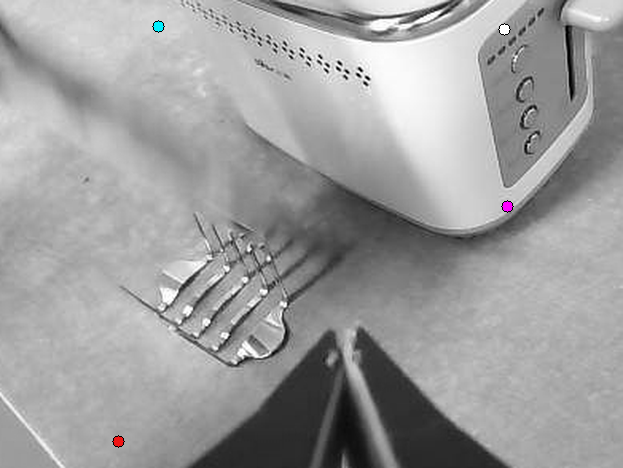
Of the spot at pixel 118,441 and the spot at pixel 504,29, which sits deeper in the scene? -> The spot at pixel 118,441.
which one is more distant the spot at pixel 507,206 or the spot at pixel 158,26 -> The spot at pixel 158,26.
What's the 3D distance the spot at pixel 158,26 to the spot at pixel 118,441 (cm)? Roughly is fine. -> Approx. 42 centimeters.
